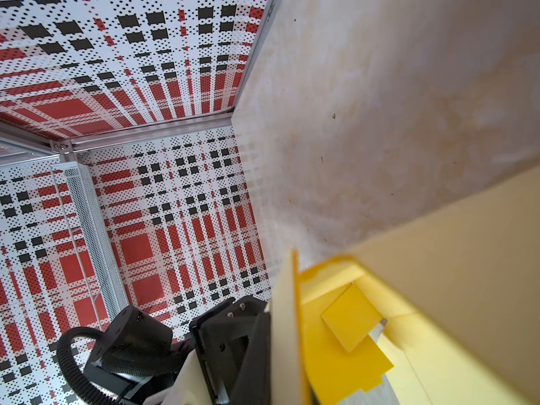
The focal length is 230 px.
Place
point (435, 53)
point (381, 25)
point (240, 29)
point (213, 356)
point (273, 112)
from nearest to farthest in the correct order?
point (435, 53) < point (381, 25) < point (213, 356) < point (273, 112) < point (240, 29)

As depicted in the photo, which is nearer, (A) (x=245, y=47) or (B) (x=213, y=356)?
(B) (x=213, y=356)

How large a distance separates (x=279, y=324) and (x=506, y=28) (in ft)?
0.46

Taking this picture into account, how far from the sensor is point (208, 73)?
468 millimetres

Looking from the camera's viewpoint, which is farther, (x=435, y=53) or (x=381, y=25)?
(x=381, y=25)

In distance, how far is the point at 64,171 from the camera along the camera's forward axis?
55.2 centimetres

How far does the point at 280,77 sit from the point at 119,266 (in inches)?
24.82

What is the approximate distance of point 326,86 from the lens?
207 millimetres

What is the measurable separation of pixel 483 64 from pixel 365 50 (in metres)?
0.08

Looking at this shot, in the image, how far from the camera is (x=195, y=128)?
0.65 m

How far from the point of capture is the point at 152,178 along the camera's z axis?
25.45 inches

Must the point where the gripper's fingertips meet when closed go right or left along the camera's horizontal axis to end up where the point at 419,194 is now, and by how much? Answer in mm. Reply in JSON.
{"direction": "right", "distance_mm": 98}

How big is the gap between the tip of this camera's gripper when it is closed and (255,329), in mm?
14

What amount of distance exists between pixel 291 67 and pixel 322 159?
0.352ft

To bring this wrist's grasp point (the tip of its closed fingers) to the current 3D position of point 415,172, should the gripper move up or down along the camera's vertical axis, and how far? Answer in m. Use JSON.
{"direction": "up", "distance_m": 0.066}

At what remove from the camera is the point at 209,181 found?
2.271 ft

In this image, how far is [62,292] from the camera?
59.2 cm

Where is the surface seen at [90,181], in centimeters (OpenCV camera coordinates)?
(-44.9, -4.9, 56.3)

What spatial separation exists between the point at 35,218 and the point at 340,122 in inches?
29.84

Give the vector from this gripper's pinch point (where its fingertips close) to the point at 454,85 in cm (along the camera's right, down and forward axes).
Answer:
(9.4, -10.3, 1.8)

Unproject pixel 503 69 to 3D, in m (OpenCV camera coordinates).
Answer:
(0.098, -0.052, 0.095)

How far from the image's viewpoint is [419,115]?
0.13m

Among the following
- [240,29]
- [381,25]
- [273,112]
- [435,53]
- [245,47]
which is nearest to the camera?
[435,53]

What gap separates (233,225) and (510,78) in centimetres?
66.9

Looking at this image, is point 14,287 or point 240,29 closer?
point 240,29

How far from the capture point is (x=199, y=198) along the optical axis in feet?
2.25

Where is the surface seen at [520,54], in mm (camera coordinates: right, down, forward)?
(99, -55, 89)
